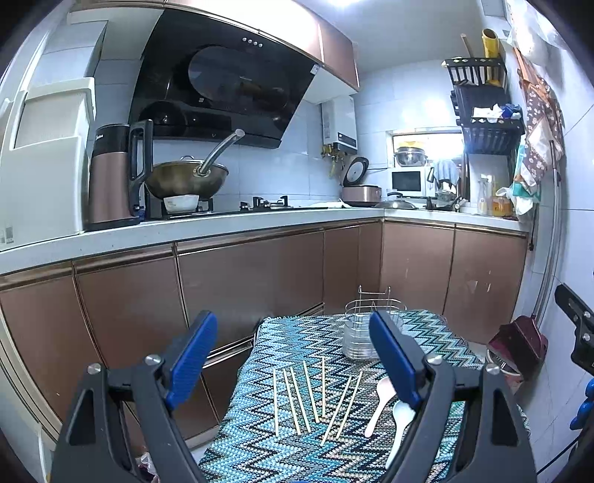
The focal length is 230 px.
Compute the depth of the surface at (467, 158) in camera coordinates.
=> Around 48.0 inches.
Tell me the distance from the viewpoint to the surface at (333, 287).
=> Around 39.0 inches.
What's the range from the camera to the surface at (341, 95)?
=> Around 53.8 inches.
